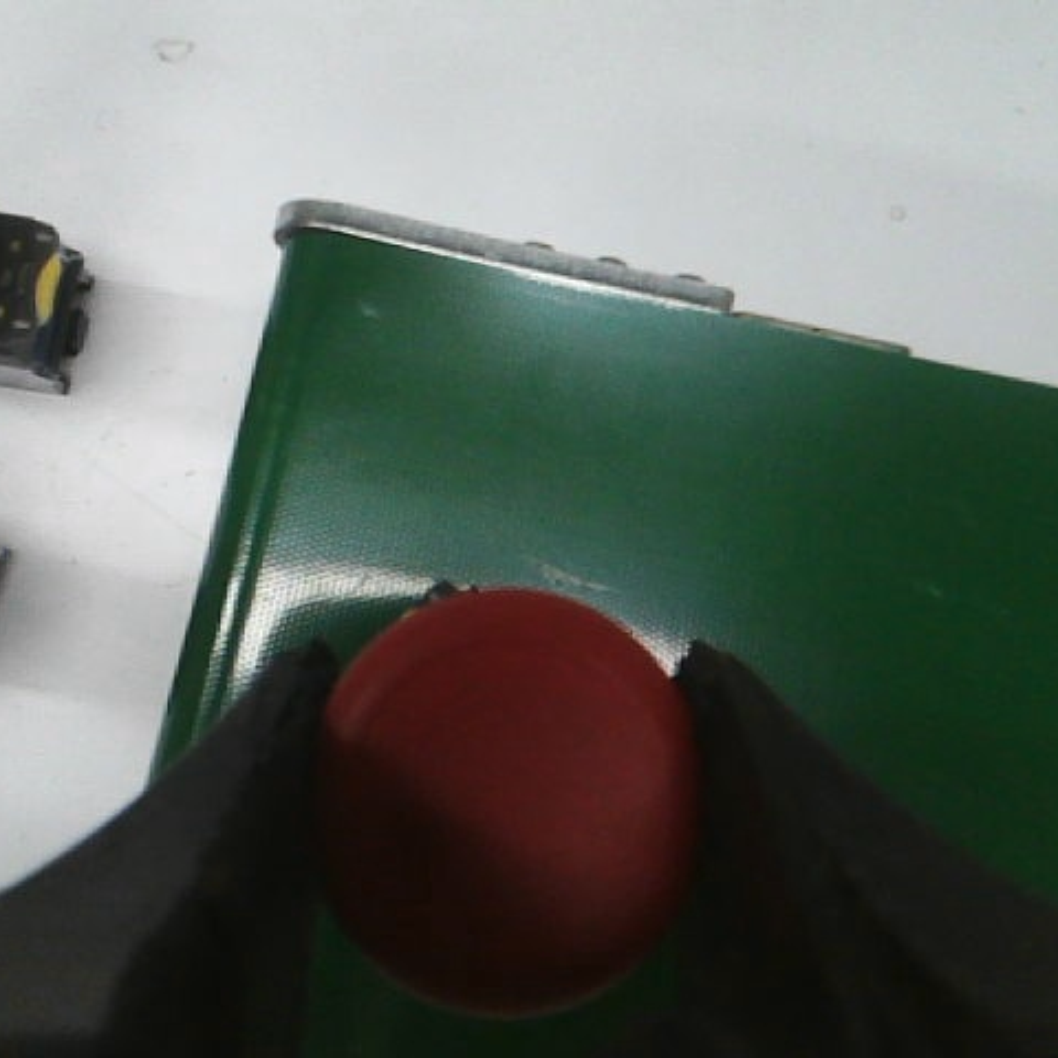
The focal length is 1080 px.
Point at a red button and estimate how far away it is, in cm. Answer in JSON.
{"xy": [508, 823], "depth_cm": 10.5}
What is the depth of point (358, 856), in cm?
10.6
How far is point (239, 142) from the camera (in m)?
0.261
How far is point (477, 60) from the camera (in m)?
0.269
